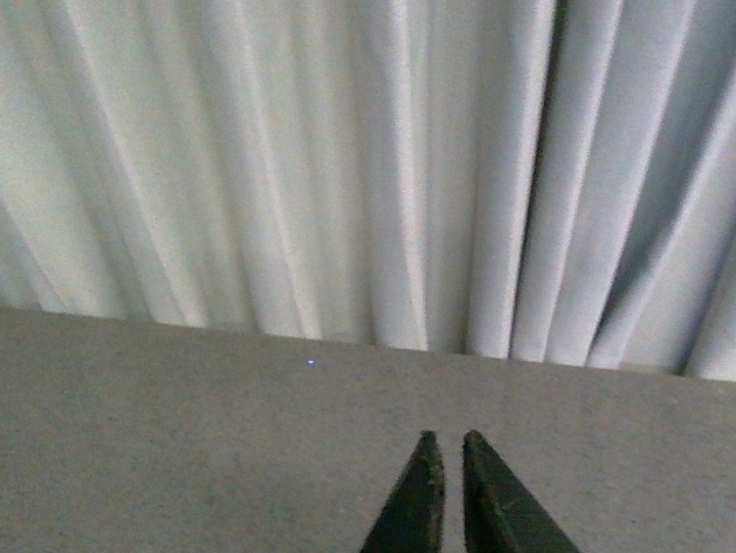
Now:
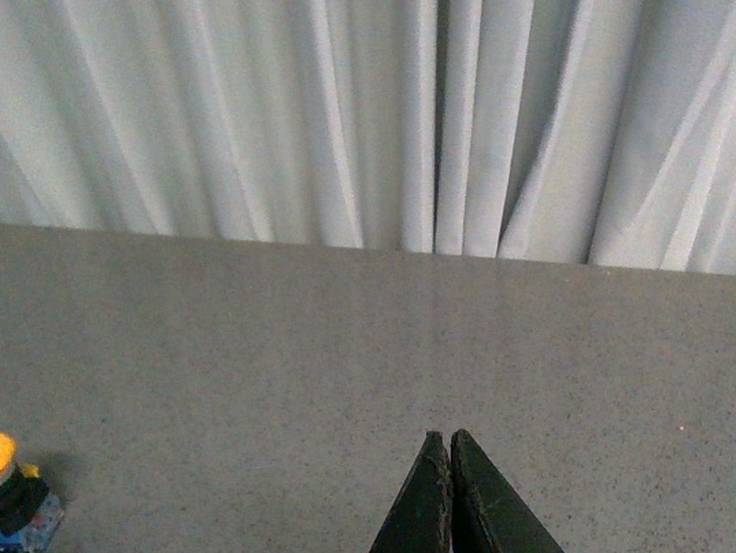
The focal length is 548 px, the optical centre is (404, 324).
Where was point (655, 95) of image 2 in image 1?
out of view
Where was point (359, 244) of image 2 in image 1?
[424, 346]
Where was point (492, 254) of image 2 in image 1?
[580, 363]
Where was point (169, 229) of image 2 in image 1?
[200, 319]
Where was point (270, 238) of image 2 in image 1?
[319, 335]
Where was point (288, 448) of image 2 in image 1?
out of view
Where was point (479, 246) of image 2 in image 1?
[565, 354]
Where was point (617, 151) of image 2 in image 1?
out of view
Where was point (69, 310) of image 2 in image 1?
[92, 439]
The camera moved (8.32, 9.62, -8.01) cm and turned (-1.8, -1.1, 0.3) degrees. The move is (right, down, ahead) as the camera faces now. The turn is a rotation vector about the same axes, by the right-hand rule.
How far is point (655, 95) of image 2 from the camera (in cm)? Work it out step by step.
Match in image 1: out of view, so can't triangulate
Depth by eye ≈ 46.8 cm
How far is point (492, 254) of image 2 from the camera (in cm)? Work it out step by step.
Match in image 1: (580, 363)
Lens distortion: small
With the camera's turn undone = (580, 363) rotated by (1.8, 1.1, -0.3) degrees = (592, 345)
Shift in x = 592 - 492 = 100 px
Pixels from centre = 592 - 404 = 188 px
Depth = (focal length × move right - pixels from centre × move ahead) / shift = (548 × 8.32 - 188 × (-8.01)) / 100 = (4559.36 - (-1505.88)) / 100 = 6065.24 / 100 = 60.7 cm
